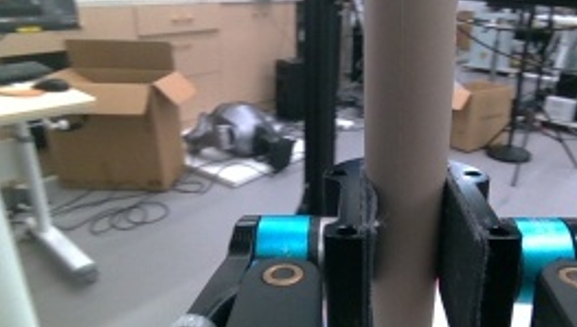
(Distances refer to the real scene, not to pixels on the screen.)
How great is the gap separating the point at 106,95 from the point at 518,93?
2.398 m

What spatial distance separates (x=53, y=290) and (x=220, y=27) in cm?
193.3

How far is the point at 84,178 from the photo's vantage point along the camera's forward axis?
7.897ft

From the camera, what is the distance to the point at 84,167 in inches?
93.68

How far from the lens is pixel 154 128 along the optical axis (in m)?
2.260

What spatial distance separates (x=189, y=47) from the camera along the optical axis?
2945 mm

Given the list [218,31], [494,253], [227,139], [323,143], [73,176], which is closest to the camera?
[494,253]

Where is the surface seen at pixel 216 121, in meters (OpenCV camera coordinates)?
(-0.380, -0.225, 2.687)

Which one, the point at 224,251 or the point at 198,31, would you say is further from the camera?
the point at 198,31

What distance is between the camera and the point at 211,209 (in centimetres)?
218.7

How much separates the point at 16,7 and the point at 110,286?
95.2 cm

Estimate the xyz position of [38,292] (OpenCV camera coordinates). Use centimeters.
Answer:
(-80.2, 42.3, 165.8)

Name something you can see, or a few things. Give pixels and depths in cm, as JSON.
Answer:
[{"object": "handle", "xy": [413, 134], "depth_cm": 8.4}]

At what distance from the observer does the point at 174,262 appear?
1.801 meters

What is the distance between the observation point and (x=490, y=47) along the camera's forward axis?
3546 mm

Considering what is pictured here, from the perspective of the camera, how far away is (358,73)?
3.763 meters

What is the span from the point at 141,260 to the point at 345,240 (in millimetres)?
1855

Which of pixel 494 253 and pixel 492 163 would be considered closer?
pixel 494 253
